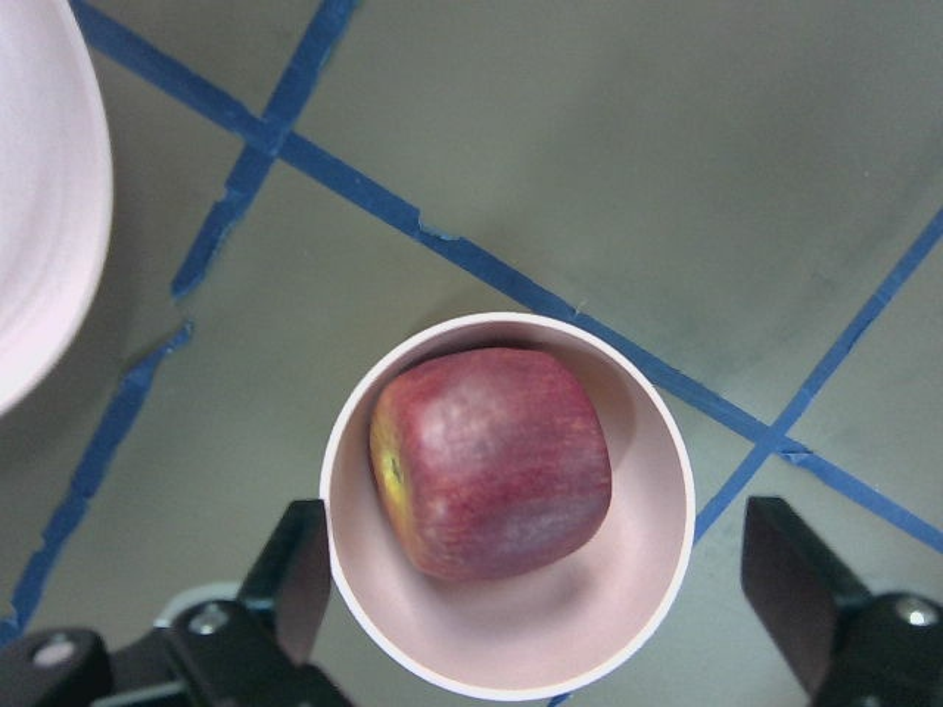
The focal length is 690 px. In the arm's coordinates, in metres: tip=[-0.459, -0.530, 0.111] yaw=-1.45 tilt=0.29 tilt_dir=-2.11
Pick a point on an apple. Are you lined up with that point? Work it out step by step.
Apple: at (489, 457)
Where the gripper would land: (487, 420)
Error right in the picture ≈ 0.000 m
Error up in the picture ≈ -0.009 m
Picture right, in the arm's axes = (cos(yaw), sin(yaw)) = (cos(-1.45), sin(-1.45)) = (0.121, -0.993)
Picture up, in the arm's axes = (-sin(yaw), cos(yaw)) = (0.993, 0.121)
Move = error right * picture right + error up * picture up = 0.000 * (0.121, -0.993) + (-0.009) * (0.993, 0.121) = (-0.009, -0.001) m
Goal = tip + move = (-0.459, -0.530) + (-0.009, -0.001) = (-0.468, -0.531) m
Length of the move = sqrt((-0.009)^2 + (-0.001)^2) = 0.009 m
Lined up (within 0.02 m)? 0.009 < 0.02, so yes
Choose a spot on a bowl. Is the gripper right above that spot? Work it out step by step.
Bowl: at (538, 634)
Where the gripper would land: (487, 420)
Error right in the picture ≈ 0.016 m
Error up in the picture ≈ -0.083 m
Picture right, in the arm's axes = (cos(yaw), sin(yaw)) = (cos(-1.45), sin(-1.45)) = (0.121, -0.993)
Picture up, in the arm's axes = (-sin(yaw), cos(yaw)) = (0.993, 0.121)
Move = error right * picture right + error up * picture up = 0.016 * (0.121, -0.993) + (-0.083) * (0.993, 0.121) = (-0.080, -0.026) m
Goal = tip + move = (-0.459, -0.530) + (-0.080, -0.026) = (-0.539, -0.556) m
Length of the move = sqrt((-0.080)^2 + (-0.026)^2) = 0.084 m
Lined up (within 0.02 m)? 0.084 >= 0.02, so no
